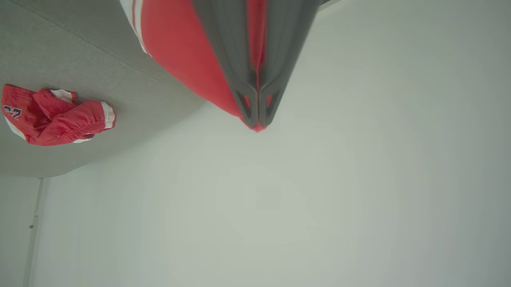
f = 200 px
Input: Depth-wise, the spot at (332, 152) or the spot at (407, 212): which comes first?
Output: spot at (407, 212)
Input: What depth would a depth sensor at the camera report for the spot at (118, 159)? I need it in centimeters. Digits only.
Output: 102.3
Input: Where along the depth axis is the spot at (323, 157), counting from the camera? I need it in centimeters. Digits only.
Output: 53.4
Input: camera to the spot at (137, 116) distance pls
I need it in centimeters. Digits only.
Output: 55.9
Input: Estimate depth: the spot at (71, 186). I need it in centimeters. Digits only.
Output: 119.2
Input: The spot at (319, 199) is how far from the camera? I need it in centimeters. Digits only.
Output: 50.6
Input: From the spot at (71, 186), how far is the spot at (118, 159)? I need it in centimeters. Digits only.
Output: 51.4
